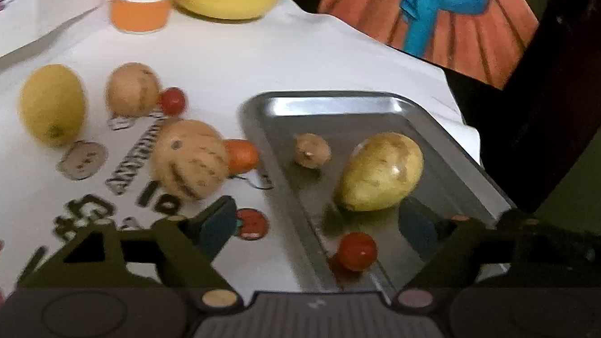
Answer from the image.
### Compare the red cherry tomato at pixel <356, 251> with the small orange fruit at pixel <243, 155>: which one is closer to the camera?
the red cherry tomato

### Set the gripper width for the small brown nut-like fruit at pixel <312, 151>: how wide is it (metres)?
0.03 metres

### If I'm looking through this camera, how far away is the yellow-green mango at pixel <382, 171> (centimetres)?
22 centimetres

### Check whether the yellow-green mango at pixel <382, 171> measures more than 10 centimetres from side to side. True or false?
false

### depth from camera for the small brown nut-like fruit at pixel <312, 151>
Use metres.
0.25 metres

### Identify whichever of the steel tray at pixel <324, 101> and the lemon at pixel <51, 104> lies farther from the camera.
the steel tray

